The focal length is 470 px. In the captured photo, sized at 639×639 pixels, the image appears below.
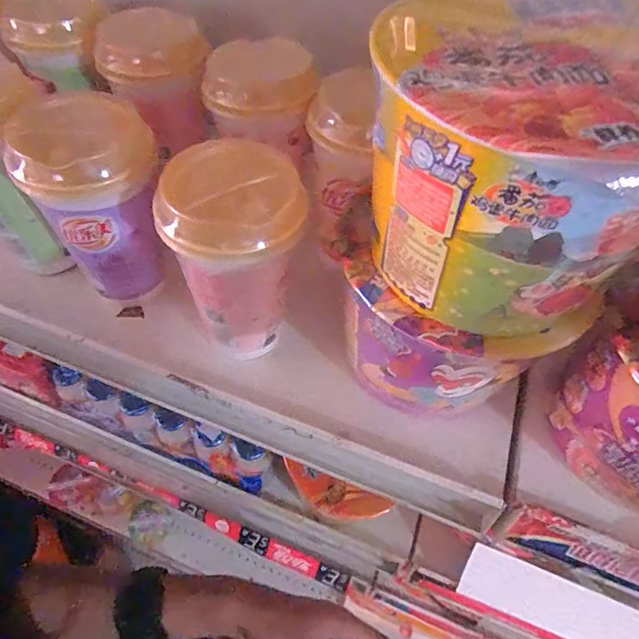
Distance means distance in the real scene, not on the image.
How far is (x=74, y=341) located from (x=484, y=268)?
0.890 ft

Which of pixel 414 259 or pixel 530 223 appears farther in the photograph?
pixel 414 259

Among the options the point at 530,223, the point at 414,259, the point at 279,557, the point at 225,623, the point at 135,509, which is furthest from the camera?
the point at 135,509

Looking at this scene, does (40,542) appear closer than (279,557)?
No

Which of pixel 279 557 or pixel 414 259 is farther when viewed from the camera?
pixel 279 557

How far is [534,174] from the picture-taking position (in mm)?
148

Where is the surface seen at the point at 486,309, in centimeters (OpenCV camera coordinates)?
(7.5, -0.5, 21.3)

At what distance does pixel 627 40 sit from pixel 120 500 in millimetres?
984

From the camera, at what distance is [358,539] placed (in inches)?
19.76

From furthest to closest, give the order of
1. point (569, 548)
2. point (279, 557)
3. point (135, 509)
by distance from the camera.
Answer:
point (135, 509) → point (279, 557) → point (569, 548)

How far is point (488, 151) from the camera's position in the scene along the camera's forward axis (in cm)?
14.7

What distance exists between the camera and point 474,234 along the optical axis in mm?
177

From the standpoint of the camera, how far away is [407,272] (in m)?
0.221

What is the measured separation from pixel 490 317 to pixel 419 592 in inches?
23.77

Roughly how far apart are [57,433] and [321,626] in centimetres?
57.3

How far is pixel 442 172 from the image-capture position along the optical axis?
0.166 meters

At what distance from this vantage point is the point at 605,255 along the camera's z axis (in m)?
0.177

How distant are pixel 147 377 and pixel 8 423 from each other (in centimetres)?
62.1

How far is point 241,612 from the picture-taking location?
0.397 m

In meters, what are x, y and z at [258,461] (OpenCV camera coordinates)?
(-0.060, 0.140, 0.459)

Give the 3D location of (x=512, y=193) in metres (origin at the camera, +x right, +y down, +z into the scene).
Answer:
(0.064, -0.042, 0.156)

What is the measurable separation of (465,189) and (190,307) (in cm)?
24.3

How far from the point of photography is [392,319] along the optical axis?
23.2 centimetres
